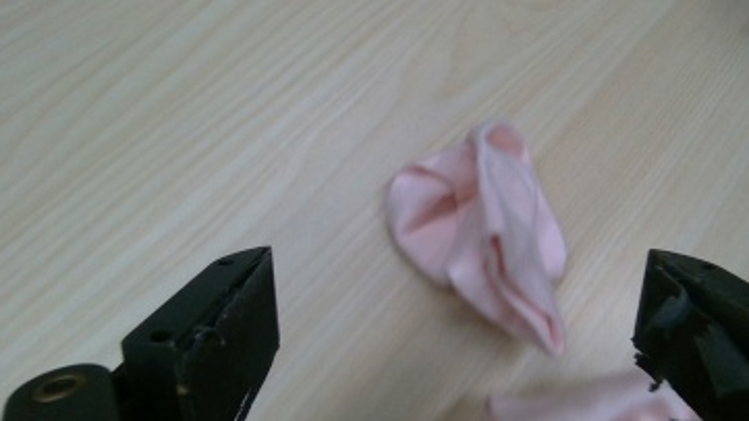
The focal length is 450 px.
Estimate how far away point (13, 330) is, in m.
0.164
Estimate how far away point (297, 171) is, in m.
0.198
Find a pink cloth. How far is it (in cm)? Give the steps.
Location: (474, 225)
Edges: (427, 276), (556, 225)
Size in the image = √((556 - 427)² + (276 - 225)²) = 139 px
Real size ≈ 6.1 cm
Depth = focal length · real size / size in the image = 450 · 6.1 / 139 = 19.7 cm
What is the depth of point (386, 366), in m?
0.172
